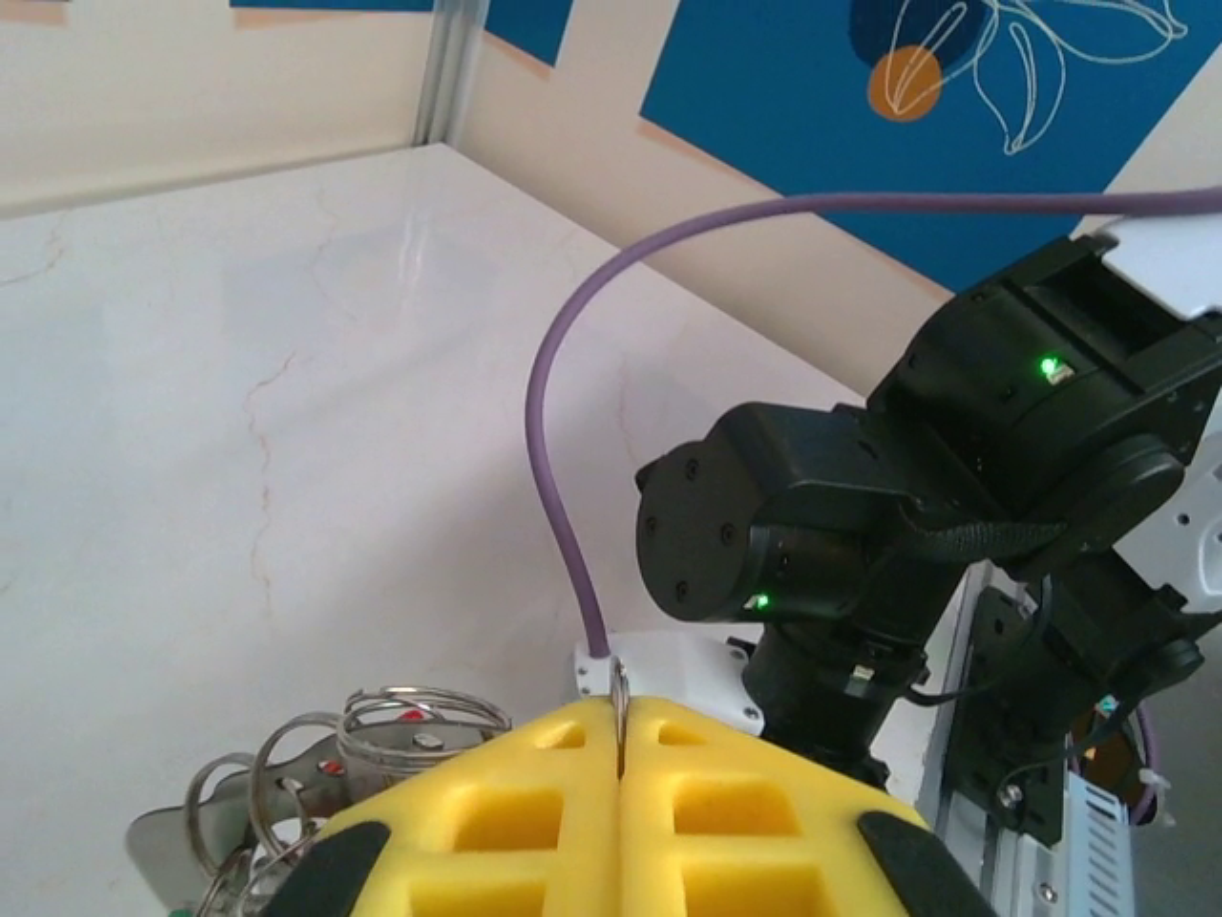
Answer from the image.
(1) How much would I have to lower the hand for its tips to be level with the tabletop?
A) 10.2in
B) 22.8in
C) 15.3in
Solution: A
